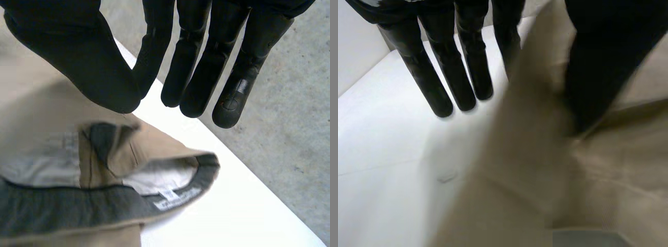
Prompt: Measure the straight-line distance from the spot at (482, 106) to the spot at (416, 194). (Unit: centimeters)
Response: 17.1

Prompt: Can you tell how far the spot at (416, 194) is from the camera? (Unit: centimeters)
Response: 25.5

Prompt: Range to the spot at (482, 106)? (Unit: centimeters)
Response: 35.1

